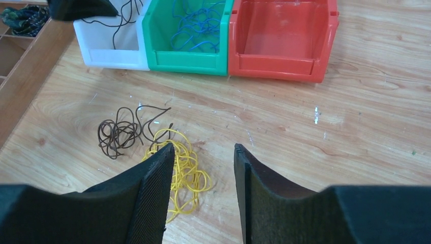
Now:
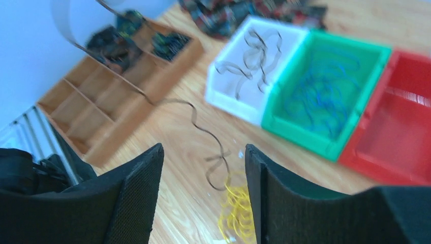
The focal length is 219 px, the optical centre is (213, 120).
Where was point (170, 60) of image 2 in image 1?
[34, 36]
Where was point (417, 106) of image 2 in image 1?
[286, 8]
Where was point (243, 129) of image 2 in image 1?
[137, 82]
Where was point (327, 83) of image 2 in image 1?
[207, 12]
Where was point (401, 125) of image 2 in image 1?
[279, 27]
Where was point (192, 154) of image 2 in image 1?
[87, 126]
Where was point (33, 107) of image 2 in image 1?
out of view
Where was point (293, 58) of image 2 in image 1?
out of view
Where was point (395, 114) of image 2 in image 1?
[271, 20]
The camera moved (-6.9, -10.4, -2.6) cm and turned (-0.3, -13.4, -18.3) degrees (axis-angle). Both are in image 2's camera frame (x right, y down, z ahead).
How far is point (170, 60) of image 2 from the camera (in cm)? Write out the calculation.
Same point in image 1: (34, 36)
Lens distortion: small
With the camera's turn undone = (34, 36) rotated by (0.3, 13.4, 18.3) degrees = (135, 7)
Parallax in y = 7 - 60 = -53 px
Pixels from centre = 7 - 120 = -113 px
Depth = (focal length × move down - pixels from centre × move ahead) / parallax = (219 × (-10.4) - (-113) × (-2.6)) / (-53) = (-2277.6 - 293.8) / (-53) = -2571.4 / (-53) = 48.5 cm
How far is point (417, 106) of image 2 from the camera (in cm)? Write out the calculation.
Same point in image 1: (286, 8)
Lens distortion: small
With the camera's turn undone = (286, 8) rotated by (0.3, 13.4, 18.3) degrees = (387, 32)
Parallax in y = 32 - 106 = -74 px
Pixels from centre = 32 - 120 = -88 px
Depth = (focal length × move down - pixels from centre × move ahead) / parallax = (219 × (-10.4) - (-88) × (-2.6)) / (-74) = (-2277.6 - 228.8) / (-74) = -2506.4 / (-74) = 33.9 cm
